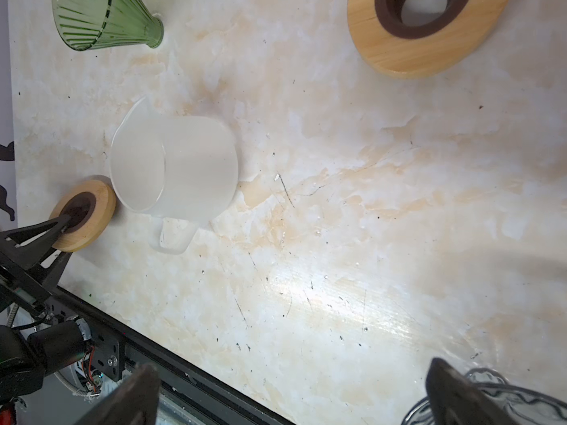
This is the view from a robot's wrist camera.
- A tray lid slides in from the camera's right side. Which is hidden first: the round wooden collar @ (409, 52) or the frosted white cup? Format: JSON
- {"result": "the round wooden collar"}
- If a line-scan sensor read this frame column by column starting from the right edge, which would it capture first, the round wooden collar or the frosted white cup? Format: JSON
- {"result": "the round wooden collar"}
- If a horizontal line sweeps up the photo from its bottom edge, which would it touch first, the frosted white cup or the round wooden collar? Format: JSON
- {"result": "the frosted white cup"}
